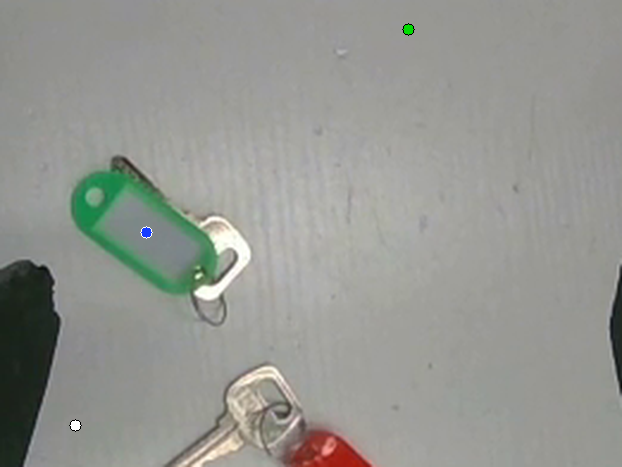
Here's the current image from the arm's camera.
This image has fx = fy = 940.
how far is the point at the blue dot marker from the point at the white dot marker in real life 6.1 centimeters
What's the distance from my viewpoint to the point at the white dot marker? 28.6 centimeters
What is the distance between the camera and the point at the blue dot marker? 28.6 centimeters
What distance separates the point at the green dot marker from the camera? 31.9 centimeters
